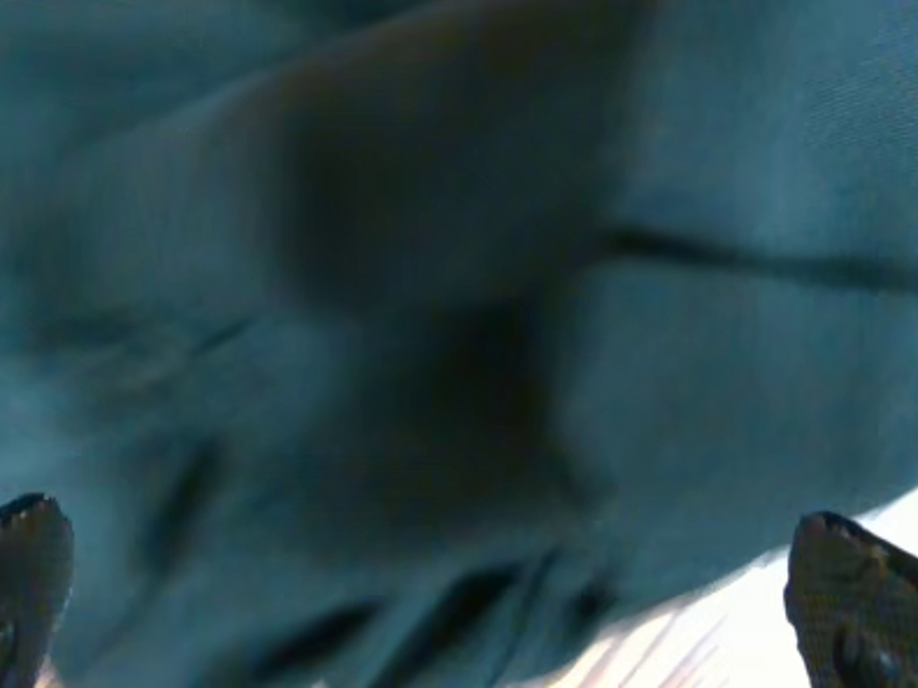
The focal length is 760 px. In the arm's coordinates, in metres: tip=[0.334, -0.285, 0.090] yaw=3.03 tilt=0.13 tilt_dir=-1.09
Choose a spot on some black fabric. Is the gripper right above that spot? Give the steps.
Black fabric: pixel (449, 238)
Where the gripper would land: (461, 274)
Gap right in the image ≈ -0.002 m
Gap up in the image ≈ 0.010 m
Image right, in the arm's axes = (cos(yaw), sin(yaw)) = (cos(3.03), sin(3.03)) = (-0.994, 0.111)
Image up, in the arm's axes = (-sin(yaw), cos(yaw)) = (-0.111, -0.994)
Move = gap right × image right + gap up × image up = -0.002 × (-0.994, 0.111) + 0.010 × (-0.111, -0.994) = (0.001, -0.010) m
Target = tip + move = (0.334, -0.285) + (0.001, -0.010) = (0.335, -0.295) m
Distance to move = √(0.001² + (-0.010)²) = 0.010 m
Lined up (within 0.02 m)? 0.010 < 0.02, so yes
